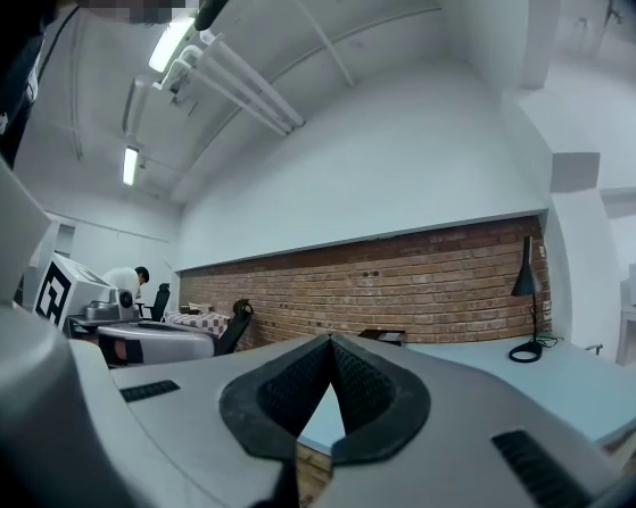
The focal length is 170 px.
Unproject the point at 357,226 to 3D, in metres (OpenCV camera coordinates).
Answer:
(0.248, -0.171, 1.043)

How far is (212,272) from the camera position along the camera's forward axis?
7.941ft

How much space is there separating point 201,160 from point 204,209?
843 millimetres

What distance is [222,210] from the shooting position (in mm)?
2232

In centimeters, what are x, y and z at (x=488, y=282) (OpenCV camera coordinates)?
(91.9, 16.2, 67.2)

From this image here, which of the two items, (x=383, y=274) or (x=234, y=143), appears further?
(x=234, y=143)

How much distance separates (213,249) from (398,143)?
8.019 feet

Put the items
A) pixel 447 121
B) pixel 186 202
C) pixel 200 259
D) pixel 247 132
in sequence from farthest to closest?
pixel 186 202 → pixel 200 259 → pixel 247 132 → pixel 447 121

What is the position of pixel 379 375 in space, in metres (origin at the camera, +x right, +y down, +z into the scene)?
(0.025, 0.051, 0.060)

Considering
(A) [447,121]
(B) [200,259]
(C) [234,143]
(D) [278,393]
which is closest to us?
(D) [278,393]

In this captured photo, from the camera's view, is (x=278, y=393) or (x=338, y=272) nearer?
(x=278, y=393)

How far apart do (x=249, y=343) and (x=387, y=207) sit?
184.0 cm

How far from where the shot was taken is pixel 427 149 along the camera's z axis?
2.747ft

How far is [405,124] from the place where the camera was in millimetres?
934

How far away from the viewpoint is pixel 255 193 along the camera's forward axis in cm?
178.8

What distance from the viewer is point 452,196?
2.424 ft

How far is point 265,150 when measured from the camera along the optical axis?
6.134 feet

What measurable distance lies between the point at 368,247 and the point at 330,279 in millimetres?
361

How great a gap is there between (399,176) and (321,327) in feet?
3.850

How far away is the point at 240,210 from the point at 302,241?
109.2 cm

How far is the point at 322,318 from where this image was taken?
1.232 meters

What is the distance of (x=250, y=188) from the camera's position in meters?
1.872

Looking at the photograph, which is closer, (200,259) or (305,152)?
(305,152)
